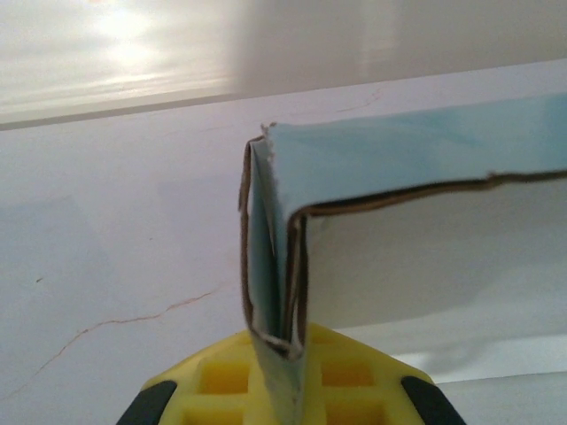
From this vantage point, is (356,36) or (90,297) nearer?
(90,297)

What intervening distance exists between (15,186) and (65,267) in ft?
0.462

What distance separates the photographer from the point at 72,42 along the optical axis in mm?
385

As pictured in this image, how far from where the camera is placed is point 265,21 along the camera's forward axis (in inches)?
15.52

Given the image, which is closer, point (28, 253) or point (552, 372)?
point (552, 372)

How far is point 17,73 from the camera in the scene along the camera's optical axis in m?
0.398

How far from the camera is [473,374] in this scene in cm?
14.5

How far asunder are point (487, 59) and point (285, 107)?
0.284 m

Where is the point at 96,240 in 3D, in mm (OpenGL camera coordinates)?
(-130, -20, -239)

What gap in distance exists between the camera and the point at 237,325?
0.584ft

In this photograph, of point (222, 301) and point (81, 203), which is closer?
point (222, 301)

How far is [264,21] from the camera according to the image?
0.394 meters

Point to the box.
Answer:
(399, 173)

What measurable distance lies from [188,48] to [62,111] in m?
0.178

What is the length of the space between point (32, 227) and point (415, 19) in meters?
0.446

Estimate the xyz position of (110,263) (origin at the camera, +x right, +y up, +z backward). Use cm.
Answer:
(-11.0, -3.3, -22.0)

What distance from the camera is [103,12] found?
0.371m

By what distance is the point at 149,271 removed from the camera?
212 mm
